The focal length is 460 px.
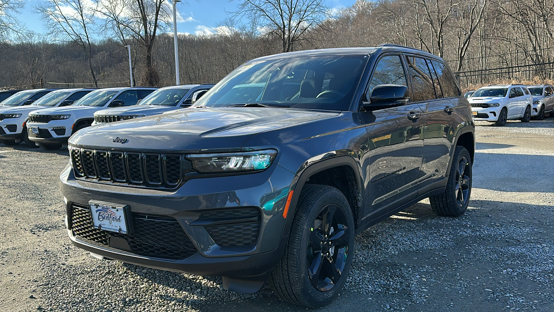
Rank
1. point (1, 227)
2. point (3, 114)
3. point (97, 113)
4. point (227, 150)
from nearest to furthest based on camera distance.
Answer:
point (227, 150) < point (1, 227) < point (97, 113) < point (3, 114)

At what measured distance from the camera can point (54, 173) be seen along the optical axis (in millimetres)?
8708

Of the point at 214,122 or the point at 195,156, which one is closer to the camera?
the point at 195,156

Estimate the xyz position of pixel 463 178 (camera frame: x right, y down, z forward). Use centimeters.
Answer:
(223, 27, 556)

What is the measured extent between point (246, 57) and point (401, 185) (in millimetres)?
69905

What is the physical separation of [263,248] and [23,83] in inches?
3034

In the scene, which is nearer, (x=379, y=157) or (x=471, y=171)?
(x=379, y=157)

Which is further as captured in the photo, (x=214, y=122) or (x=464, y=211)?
(x=464, y=211)

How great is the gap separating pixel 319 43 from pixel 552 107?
19.9 metres

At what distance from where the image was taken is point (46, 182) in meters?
7.69

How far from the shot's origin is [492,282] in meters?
3.56

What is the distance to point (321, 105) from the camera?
3628 mm

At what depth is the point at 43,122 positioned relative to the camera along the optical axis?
37.8 feet

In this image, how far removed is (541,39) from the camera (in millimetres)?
41437

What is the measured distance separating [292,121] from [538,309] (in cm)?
207

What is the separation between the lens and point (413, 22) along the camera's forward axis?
46.9 m

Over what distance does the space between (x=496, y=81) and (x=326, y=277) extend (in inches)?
1443

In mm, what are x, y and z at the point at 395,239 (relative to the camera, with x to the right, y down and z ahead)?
(1175, 828, 4588)

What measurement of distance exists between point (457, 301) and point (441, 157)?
1.98 metres

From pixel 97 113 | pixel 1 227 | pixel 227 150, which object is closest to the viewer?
pixel 227 150

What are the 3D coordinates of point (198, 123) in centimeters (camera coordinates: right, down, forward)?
(-51, -21, 304)

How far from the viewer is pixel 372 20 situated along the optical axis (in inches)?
2364

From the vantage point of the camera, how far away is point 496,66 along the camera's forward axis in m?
46.1
